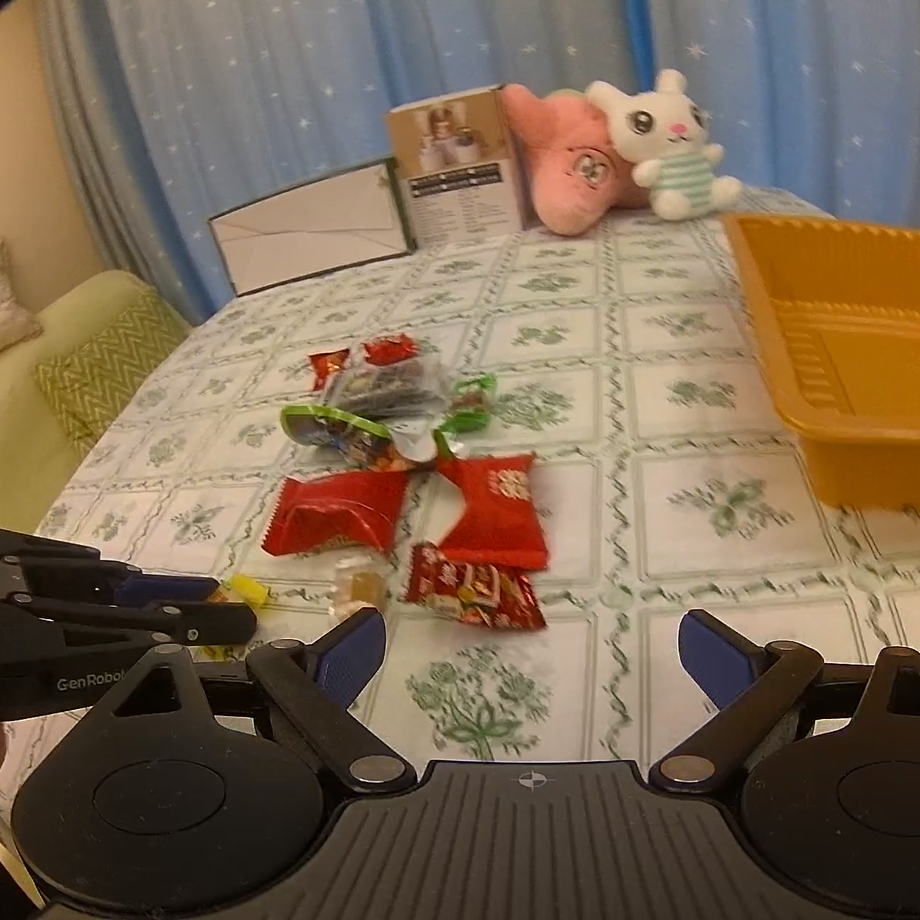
### Looking at this picture, how long is the small red wrapper? In millimeters, please. Reply in plain English.
Tip to tip, the small red wrapper measures about 52 mm.

### Is it the white bunny plush located at column 667, row 148 or the white card holder that's closer to the camera? Reply in plain English.
From the camera's viewpoint, the closer of the white bunny plush located at column 667, row 148 and the white card holder is the white bunny plush.

### Work out which of the pink plush located at column 568, row 177 and the small red wrapper is closer to the camera. Reply in plain English.
Between the pink plush located at column 568, row 177 and the small red wrapper, the one closer to the camera is the small red wrapper.

### Give your best guess for how wide the small red wrapper is. In millimeters, please. Reply in plain English.
For the small red wrapper, the width is 23 mm.

### need distance the brown booklet located at column 456, row 170 to the small red wrapper located at column 473, row 587
In millimeters, please. Reply in plain English.
As the crow flies, the brown booklet to the small red wrapper is 527 mm.

### Pick the nearer of the brown booklet and the yellow packet. Reply in plain English.
Between the yellow packet and the brown booklet, the nearer to the camera turns out to be the yellow packet.

